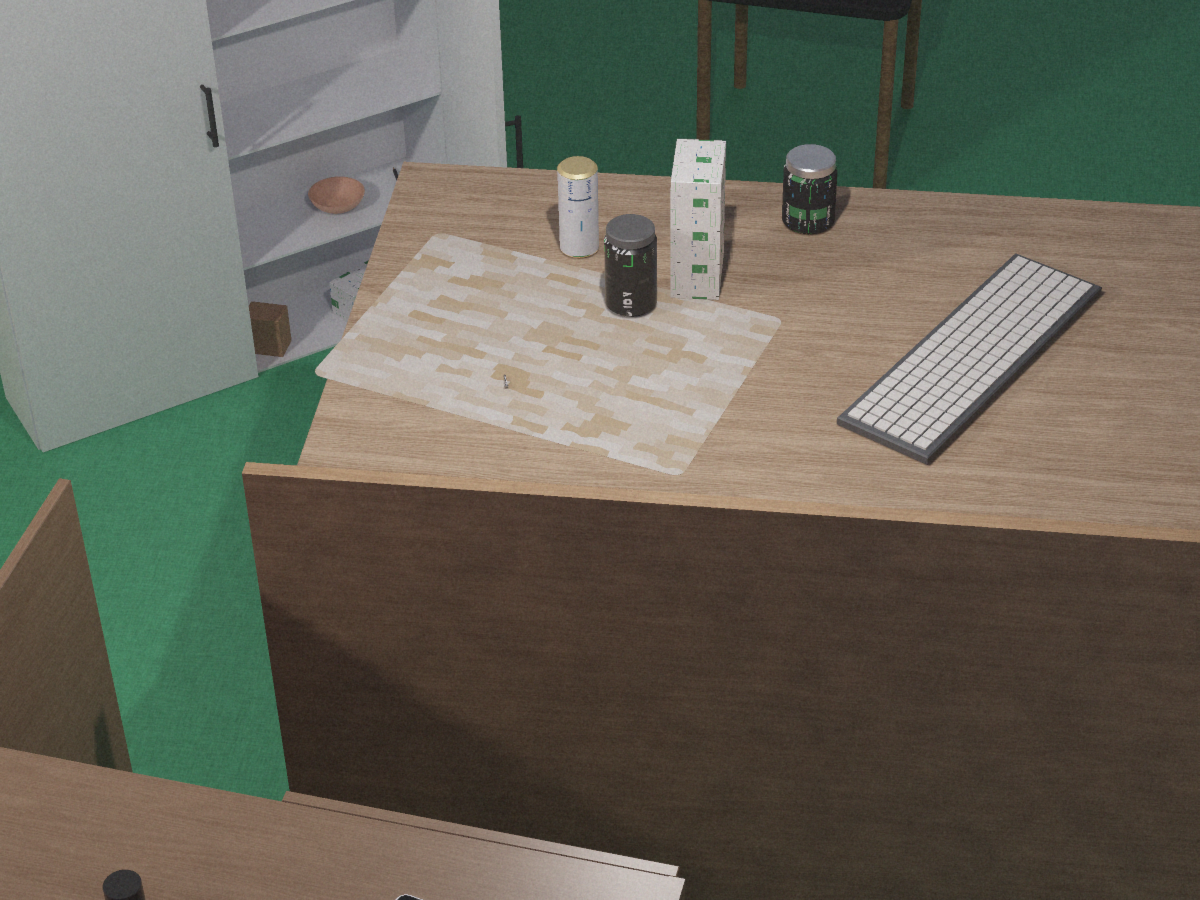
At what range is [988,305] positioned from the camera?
304.2 cm

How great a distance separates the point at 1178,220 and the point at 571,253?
834mm

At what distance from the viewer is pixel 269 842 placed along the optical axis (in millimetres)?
2243

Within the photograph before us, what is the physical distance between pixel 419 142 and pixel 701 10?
659mm

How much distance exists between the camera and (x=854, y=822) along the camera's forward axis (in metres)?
2.874

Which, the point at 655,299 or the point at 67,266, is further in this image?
the point at 67,266

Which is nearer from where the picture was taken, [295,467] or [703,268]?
[295,467]

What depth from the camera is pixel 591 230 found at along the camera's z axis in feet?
10.304

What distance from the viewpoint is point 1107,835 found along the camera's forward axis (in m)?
2.831

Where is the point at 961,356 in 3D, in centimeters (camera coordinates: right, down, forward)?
(45.6, -11.8, 296.0)

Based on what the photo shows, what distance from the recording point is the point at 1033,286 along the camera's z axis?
307.3 cm

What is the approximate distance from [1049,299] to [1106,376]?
15.2 cm

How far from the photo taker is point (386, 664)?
9.187ft

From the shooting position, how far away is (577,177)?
3081mm

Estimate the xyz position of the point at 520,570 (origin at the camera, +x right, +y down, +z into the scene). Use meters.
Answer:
(-0.091, 0.137, 2.673)

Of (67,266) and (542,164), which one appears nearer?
(67,266)

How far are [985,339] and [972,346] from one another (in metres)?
0.022
